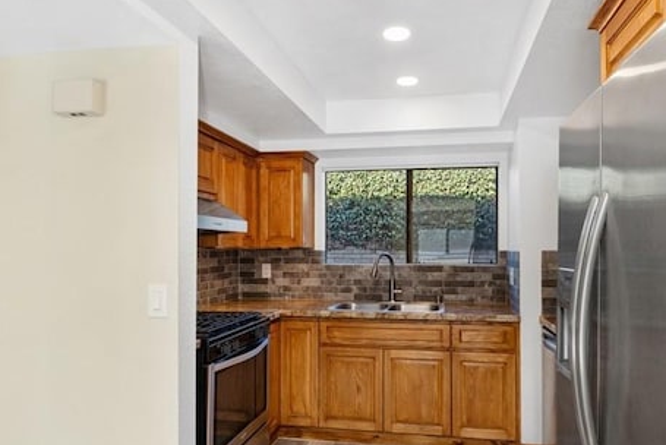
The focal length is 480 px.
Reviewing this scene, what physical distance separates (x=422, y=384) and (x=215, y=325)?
1479 millimetres

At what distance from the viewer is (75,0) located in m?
1.71

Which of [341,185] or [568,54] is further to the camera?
[341,185]

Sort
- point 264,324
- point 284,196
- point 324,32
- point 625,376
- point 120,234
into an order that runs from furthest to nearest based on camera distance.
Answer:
point 284,196, point 264,324, point 324,32, point 120,234, point 625,376

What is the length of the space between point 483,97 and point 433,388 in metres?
2.00

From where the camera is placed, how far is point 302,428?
11.2ft

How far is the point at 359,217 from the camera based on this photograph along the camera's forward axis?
166 inches

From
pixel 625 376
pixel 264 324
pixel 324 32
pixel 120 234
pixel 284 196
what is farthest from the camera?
pixel 284 196

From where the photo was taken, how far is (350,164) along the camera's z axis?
425 cm

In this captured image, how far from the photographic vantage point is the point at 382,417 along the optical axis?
324cm

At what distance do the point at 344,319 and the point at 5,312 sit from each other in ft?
6.36

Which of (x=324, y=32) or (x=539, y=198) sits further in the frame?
(x=539, y=198)

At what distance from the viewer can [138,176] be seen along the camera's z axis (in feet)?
6.48

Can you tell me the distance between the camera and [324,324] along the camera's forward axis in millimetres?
3389

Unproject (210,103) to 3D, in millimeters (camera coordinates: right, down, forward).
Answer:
(-721, -704, 2988)

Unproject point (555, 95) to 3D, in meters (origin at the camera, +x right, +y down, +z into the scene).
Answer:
(1.25, -0.71, 2.66)

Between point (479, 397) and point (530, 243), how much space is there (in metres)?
1.08

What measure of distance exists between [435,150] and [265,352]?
1.98 m

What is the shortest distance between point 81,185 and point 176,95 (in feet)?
1.73

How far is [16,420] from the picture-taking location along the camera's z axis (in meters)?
2.03

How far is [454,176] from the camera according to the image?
159 inches

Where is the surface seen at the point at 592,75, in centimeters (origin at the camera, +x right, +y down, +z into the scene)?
(127, -72, 231)

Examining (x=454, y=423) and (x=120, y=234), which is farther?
(x=454, y=423)
